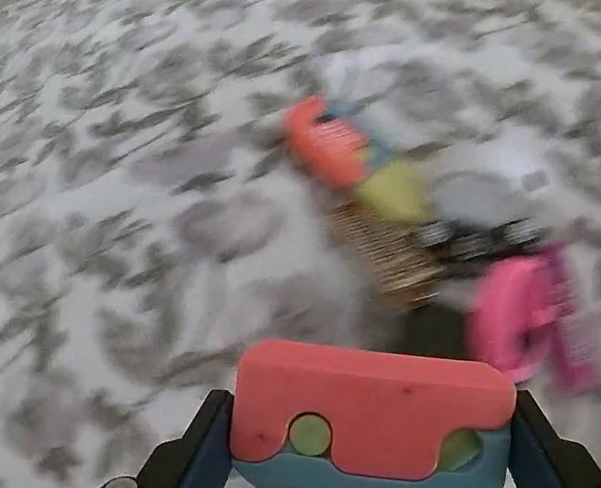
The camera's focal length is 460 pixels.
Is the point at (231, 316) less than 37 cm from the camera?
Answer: yes
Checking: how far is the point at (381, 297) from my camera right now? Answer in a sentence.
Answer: I'd estimate 23.2 cm.
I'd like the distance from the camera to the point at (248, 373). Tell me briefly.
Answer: Estimated at 11.1 cm.
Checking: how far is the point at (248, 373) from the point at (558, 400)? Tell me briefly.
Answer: approx 16.3 cm
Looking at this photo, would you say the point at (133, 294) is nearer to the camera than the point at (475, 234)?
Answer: no
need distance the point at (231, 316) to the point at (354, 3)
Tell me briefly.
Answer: Roughly 29.2 cm in a straight line.
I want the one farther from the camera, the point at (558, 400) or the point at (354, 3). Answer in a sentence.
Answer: I'd go with the point at (354, 3).
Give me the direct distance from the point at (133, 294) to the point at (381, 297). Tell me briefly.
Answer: Roughly 14.2 cm.
